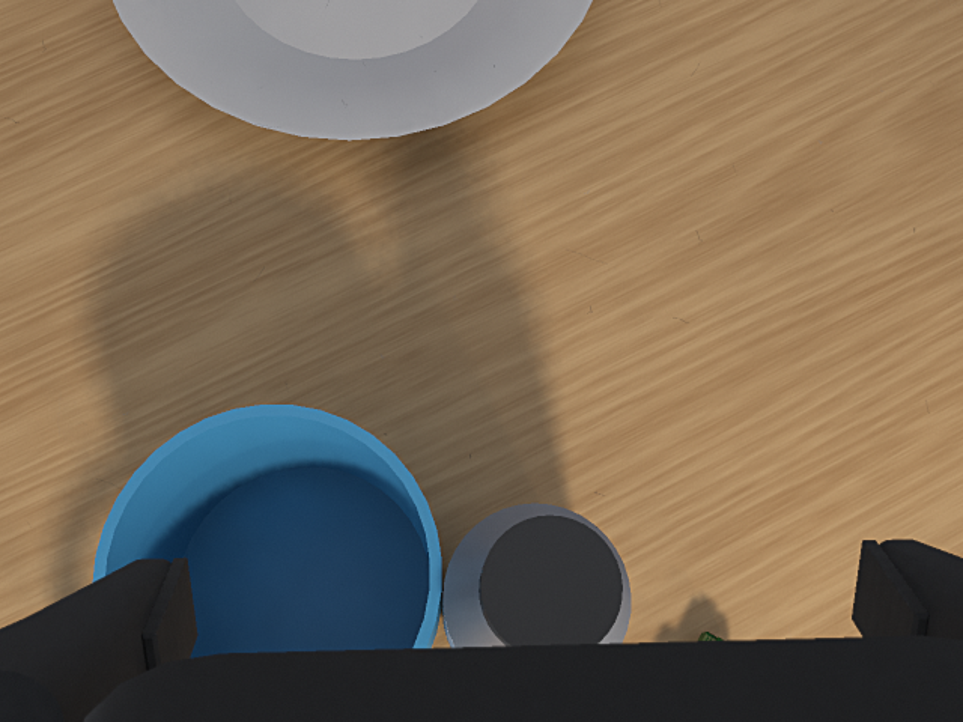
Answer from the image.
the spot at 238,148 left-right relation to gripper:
Left
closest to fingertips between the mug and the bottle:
The bottle
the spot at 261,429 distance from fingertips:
14.8 cm
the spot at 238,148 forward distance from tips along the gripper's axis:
25.1 cm
